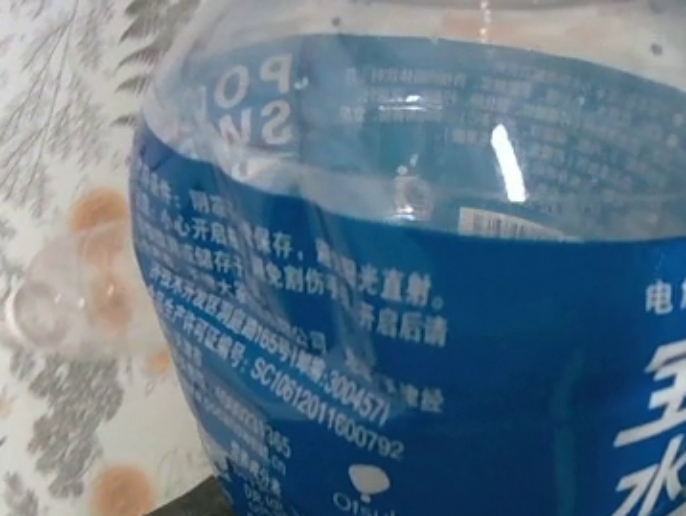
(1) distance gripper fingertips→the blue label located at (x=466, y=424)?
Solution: 9cm.
